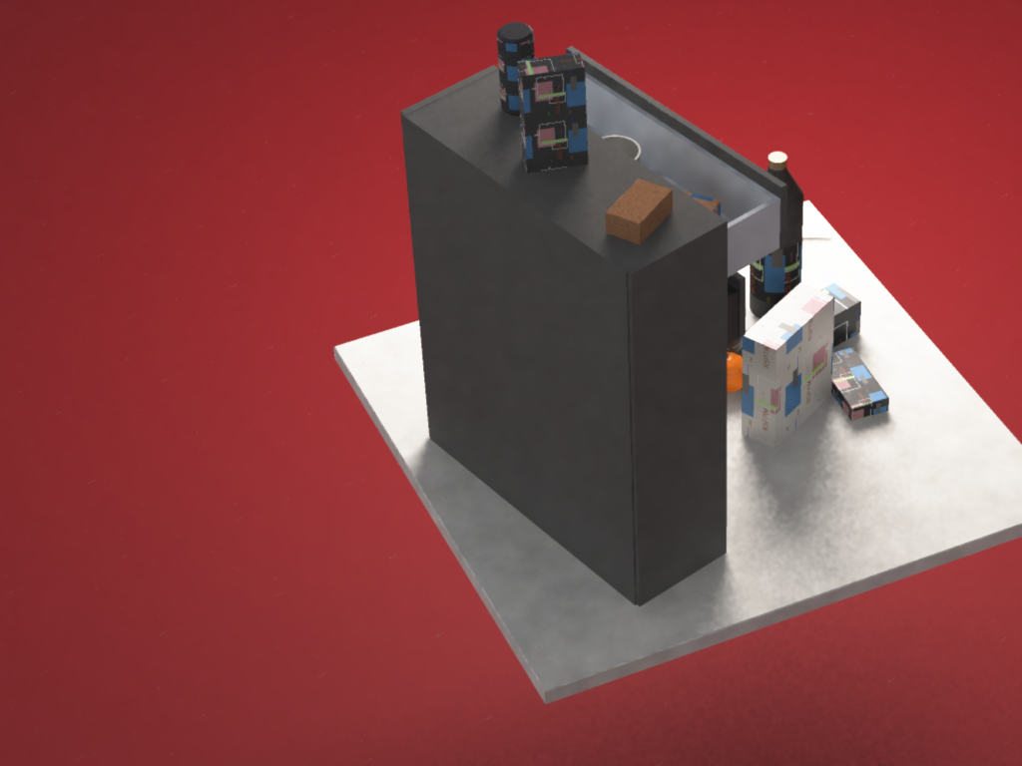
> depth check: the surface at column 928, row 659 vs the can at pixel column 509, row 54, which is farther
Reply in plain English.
Out of the surface at column 928, row 659 and the can at pixel column 509, row 54, the one further from the camera is the surface at column 928, row 659.
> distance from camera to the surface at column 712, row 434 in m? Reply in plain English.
From the viewpoint of this photo, the surface at column 712, row 434 is 4.21 m away.
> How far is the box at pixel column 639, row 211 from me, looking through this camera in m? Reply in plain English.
In camera coordinates, the box at pixel column 639, row 211 has a depth of 3.94 m.
